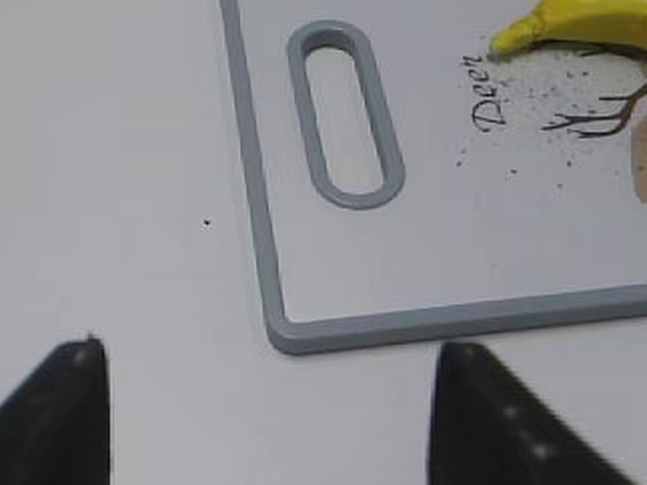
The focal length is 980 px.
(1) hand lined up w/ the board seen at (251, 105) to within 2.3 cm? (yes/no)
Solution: No
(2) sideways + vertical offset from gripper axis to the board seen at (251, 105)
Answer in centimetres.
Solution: 0.3 cm left and 5.7 cm down.
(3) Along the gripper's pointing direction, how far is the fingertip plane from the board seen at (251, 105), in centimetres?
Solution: 30.1 cm forward.
